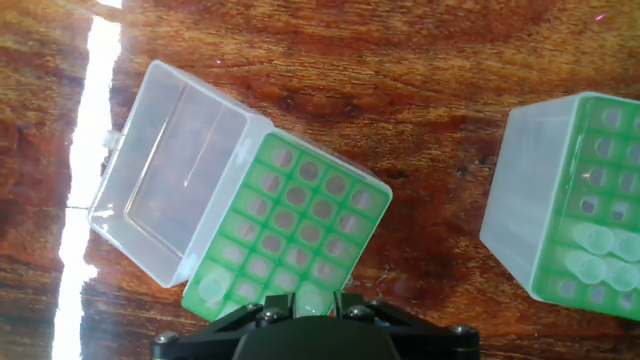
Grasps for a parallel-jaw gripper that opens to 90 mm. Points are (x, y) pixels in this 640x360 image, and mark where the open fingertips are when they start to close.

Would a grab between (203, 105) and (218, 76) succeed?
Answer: Yes

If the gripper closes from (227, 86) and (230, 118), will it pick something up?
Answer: No

